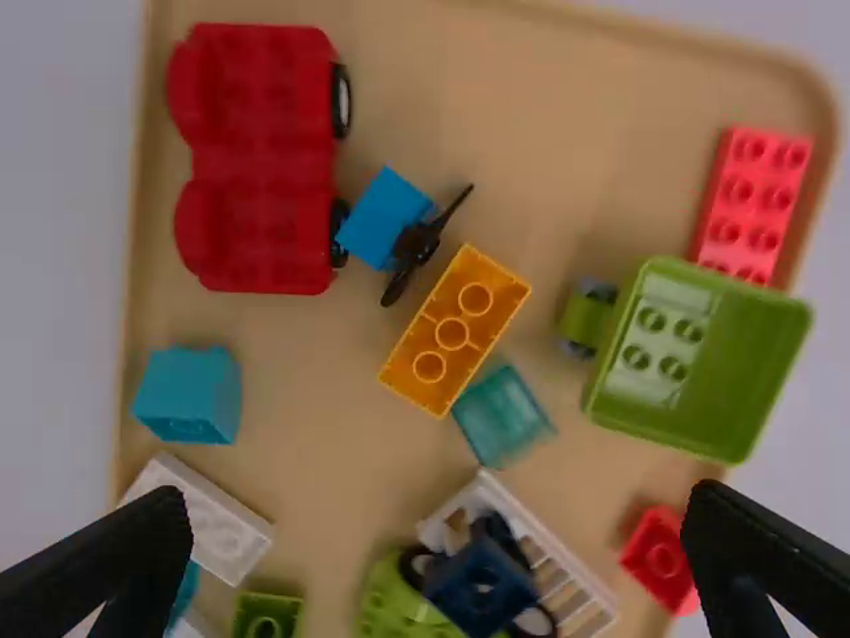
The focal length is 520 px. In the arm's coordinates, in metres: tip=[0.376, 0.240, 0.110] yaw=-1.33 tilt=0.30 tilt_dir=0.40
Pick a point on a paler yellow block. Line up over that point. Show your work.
Paler yellow block: at (476, 298)
Spot straight below the gripper: (451, 364)
Error right in the image: about 0.010 m
Error up in the image: about 0.026 m
Image right, in the arm's axes = (cos(yaw), sin(yaw)) = (cos(-1.33), sin(-1.33)) = (0.238, -0.971)
Image up, in the arm's axes = (-sin(yaw), cos(yaw)) = (0.971, 0.238)
Move = error right * image right + error up * image up = 0.010 * (0.238, -0.971) + 0.026 * (0.971, 0.238) = (0.028, -0.004) m
Target = tip + move = (0.376, 0.240) + (0.028, -0.004) = (0.404, 0.236) m
Length of the move = sqrt(0.028^2 + (-0.004)^2) = 0.028 m
Lined up already (within 0.02 m)? 0.028 >= 0.02, so no
